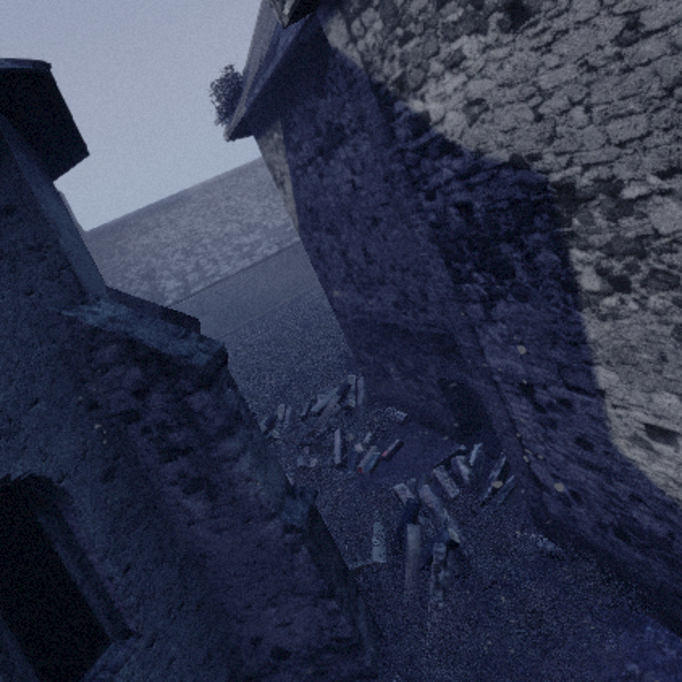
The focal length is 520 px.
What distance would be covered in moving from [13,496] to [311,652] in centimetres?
340

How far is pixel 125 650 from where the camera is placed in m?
4.86

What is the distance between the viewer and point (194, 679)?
5.38 meters

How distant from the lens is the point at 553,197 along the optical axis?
3860 millimetres

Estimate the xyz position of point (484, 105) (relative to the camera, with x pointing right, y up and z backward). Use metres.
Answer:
(1.10, 1.83, -3.92)

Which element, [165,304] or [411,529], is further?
[165,304]

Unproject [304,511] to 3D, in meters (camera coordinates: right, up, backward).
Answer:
(-0.40, -1.70, -5.54)

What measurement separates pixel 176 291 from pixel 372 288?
73.0 feet

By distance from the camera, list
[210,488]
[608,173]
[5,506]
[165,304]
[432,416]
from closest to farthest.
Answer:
[608,173] < [5,506] < [210,488] < [432,416] < [165,304]

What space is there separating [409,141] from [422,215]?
32.7 inches

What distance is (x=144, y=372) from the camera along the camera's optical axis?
15.9 ft

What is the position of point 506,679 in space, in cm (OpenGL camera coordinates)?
(149, -308, -544)

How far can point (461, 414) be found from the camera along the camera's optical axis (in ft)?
31.1

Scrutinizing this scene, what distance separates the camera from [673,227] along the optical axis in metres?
3.22

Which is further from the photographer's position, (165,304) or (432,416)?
(165,304)

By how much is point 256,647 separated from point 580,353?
4.43m

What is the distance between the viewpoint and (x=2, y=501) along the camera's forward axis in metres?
4.26

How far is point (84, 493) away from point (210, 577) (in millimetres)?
1671

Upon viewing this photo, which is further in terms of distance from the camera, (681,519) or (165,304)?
(165,304)

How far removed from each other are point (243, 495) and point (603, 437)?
332cm

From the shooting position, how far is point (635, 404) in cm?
433

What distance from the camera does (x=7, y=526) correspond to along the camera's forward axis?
14.0ft

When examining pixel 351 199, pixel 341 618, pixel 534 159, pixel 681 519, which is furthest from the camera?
pixel 351 199
